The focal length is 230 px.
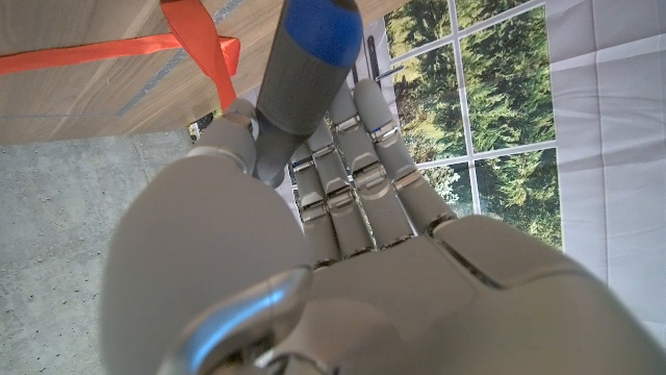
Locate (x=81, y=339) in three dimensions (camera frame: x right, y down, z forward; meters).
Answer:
(-0.668, 0.364, 0.631)

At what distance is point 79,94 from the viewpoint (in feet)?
1.37

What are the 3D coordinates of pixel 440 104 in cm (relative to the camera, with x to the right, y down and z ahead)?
(21.2, -15.3, 43.4)

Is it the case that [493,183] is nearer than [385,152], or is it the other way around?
[385,152]

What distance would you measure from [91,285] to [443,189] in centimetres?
95.4

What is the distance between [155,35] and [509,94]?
544 mm

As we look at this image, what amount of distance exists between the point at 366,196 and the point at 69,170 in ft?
2.98

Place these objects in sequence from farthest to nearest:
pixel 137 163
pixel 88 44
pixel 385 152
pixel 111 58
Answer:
pixel 137 163
pixel 111 58
pixel 88 44
pixel 385 152

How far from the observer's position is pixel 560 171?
37.2 cm

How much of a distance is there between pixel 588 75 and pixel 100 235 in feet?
3.71

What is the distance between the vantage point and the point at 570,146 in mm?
360

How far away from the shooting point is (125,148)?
0.75 metres

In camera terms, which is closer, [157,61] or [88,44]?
[88,44]

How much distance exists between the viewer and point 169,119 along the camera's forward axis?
2.368ft

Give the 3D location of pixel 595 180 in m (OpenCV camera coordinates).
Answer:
(0.409, -0.018, 0.354)

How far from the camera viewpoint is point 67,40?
0.935 ft

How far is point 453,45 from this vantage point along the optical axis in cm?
40.7

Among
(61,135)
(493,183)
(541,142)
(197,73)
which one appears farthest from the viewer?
(61,135)

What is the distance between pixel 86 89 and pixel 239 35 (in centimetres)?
28.8

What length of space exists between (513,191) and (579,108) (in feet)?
0.45

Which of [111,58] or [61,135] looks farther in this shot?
[61,135]

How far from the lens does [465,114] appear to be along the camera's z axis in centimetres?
42.0

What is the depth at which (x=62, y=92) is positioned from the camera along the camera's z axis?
396 millimetres
